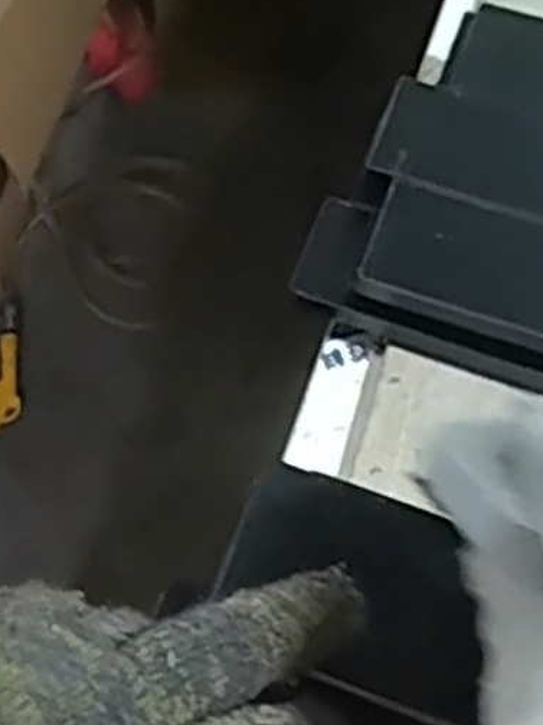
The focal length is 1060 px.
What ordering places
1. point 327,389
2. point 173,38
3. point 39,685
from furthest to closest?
point 173,38, point 327,389, point 39,685

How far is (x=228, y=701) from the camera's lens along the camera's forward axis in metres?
0.253

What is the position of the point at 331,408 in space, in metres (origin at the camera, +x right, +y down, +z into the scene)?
(0.027, 0.022, 0.494)

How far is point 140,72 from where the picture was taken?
1.567 metres

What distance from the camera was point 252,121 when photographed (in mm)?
1559

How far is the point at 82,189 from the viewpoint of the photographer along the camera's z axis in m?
1.595

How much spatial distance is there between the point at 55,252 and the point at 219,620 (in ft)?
4.460

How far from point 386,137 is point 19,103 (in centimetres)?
83.5

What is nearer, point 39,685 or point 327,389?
point 39,685

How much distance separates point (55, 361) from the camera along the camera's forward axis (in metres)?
1.507

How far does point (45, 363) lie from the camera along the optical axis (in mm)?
1505

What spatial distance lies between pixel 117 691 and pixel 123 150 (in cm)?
143.3

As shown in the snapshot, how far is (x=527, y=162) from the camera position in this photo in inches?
19.67

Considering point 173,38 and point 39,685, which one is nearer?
point 39,685

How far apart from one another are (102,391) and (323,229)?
3.249 feet

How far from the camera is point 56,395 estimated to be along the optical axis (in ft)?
4.807

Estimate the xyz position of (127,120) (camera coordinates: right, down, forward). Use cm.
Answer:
(-21.7, -36.1, 160.1)

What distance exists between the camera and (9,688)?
23.0 cm

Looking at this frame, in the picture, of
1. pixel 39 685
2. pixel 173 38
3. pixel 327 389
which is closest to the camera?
pixel 39 685

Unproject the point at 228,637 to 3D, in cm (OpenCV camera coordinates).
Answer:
(-1.1, 6.8, 25.7)

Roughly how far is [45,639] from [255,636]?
0.053m

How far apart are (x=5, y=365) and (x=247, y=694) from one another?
4.108 ft
